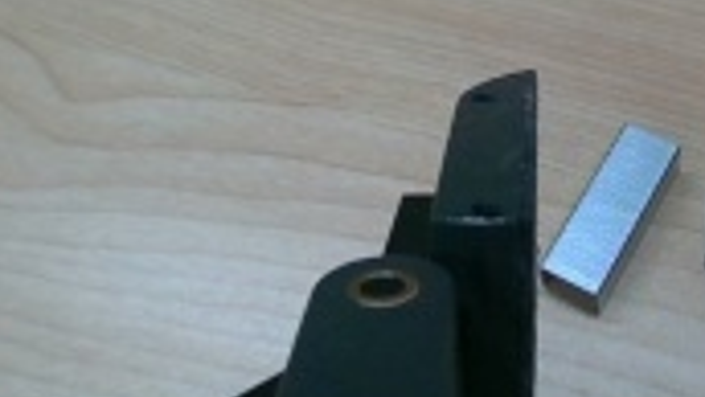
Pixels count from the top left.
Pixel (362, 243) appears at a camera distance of 19 centimeters.
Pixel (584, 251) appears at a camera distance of 17 centimeters.
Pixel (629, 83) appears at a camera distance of 19 centimeters.
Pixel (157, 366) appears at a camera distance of 19 centimeters.
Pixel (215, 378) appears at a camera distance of 18 centimeters.
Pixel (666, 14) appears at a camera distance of 19 centimeters.
